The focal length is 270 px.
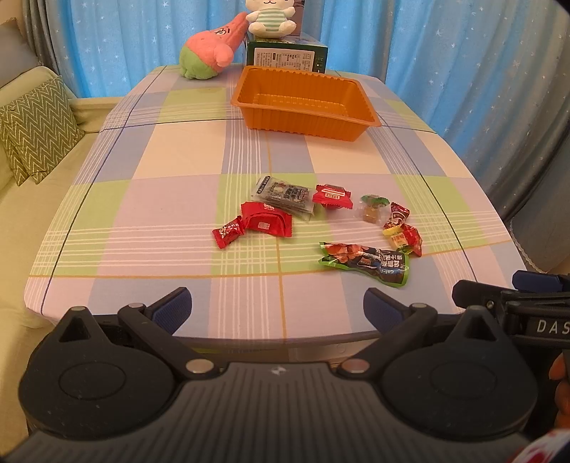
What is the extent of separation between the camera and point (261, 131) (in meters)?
0.483

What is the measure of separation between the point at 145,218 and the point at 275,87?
1.405 ft

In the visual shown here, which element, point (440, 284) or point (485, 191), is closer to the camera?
point (440, 284)

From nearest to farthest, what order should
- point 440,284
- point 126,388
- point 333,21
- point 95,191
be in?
1. point 126,388
2. point 440,284
3. point 95,191
4. point 333,21

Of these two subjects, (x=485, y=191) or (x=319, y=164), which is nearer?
(x=319, y=164)

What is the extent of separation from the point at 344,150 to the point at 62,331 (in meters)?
0.486

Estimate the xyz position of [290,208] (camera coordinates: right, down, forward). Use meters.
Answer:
(0.016, -0.022, 0.347)

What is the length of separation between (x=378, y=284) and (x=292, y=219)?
0.138 m

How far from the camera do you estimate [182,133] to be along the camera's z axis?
460mm

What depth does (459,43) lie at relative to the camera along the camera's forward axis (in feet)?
2.083

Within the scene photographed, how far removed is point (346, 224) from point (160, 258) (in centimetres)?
24.4

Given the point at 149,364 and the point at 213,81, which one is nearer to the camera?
the point at 149,364

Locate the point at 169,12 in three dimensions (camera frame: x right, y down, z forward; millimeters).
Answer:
(-421, -823, 718)

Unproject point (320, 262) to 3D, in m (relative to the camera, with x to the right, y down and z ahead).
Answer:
(0.047, 0.041, 0.293)

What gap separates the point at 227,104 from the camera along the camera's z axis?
21.54 inches

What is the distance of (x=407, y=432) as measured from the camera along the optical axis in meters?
0.036

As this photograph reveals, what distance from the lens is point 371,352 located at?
66mm

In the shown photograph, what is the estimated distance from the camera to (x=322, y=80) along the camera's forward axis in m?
0.547

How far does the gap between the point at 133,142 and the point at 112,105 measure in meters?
0.784

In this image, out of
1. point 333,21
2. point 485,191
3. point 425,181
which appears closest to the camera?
point 425,181

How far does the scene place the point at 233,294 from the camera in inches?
10.85

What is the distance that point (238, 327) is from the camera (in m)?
0.253

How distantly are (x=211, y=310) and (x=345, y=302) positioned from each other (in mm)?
146
